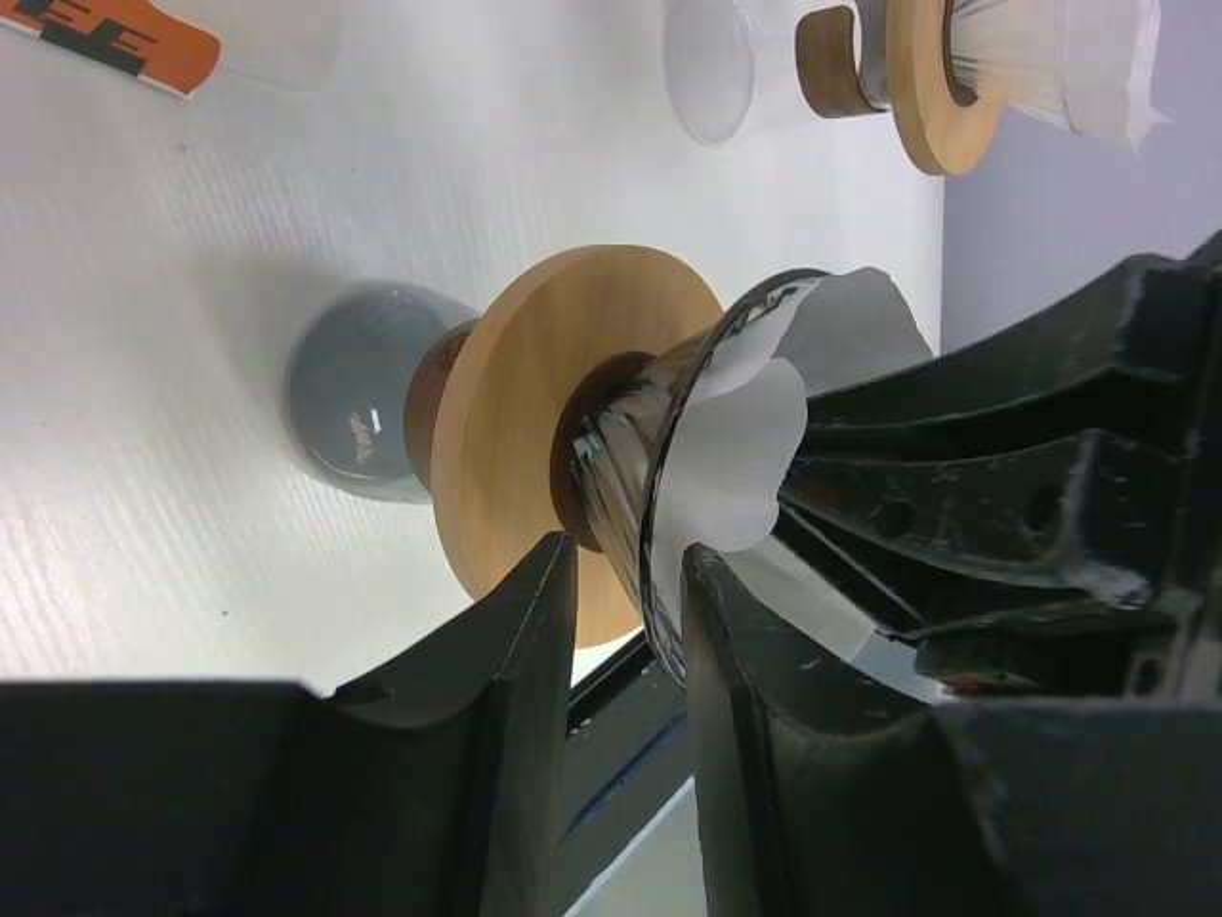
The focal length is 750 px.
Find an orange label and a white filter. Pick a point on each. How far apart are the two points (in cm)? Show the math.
Orange label: pixel (128, 37), depth ≈ 20.6 cm
White filter: pixel (1072, 62), depth ≈ 27.9 cm
Offset across the image ≈ 30.9 cm
Depth offset = 27.9 - 20.6 = 7.3 cm
Straight-line distance = √(offset across the image² + depth offset²) = √(30.9² + 7.3²) = 31.8 cm
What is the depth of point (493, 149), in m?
0.333
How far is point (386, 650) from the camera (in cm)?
34.2
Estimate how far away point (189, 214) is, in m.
0.250
